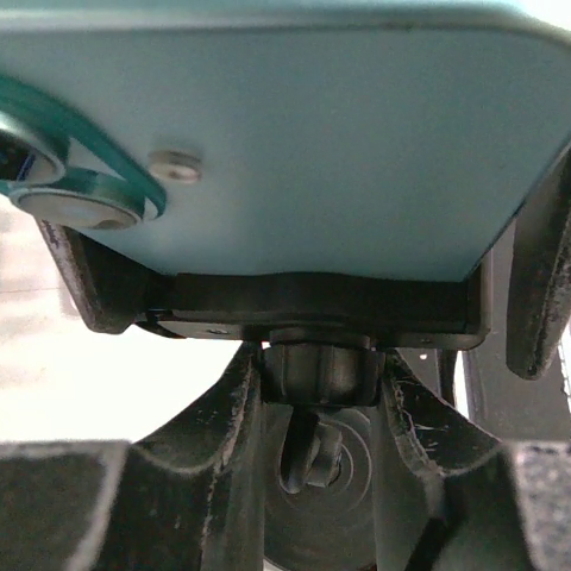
[request] Work out how far the gripper fingertips are from the teal phone at (x=256, y=137). [millimetres]
[reply] About 96 mm.
